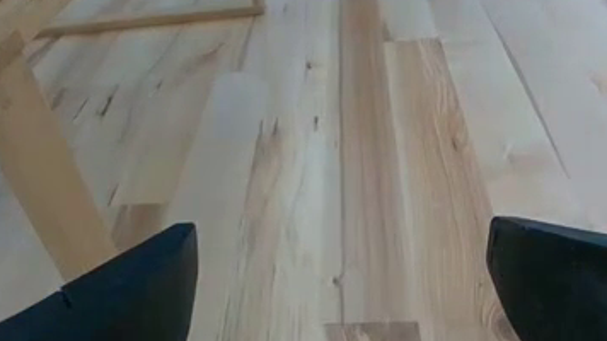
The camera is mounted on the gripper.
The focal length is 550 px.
Input: What's the camera depth reading for the point at (408, 193) in cm?
Output: About 31.1 cm
Input: what is distance of the point at (570, 254) to the camera
Report lengths in cm.
Output: About 8.1 cm
Input: Straight-line distance, the point at (570, 254) to the point at (215, 249) in cm?
Output: About 23.3 cm
Input: What depth does the camera see the point at (358, 55) at in cm?
Output: About 44.0 cm
Input: I need to know if the point at (597, 166) is closer than 10 cm to the camera. Reply YES or NO.
Output: NO
Input: Is the separation between the point at (215, 249) and the camera under 50 cm? Reply YES or NO.
Output: YES
Input: Which is the closer of the two, the point at (248, 328) or the point at (12, 70)?
Output: The point at (12, 70)
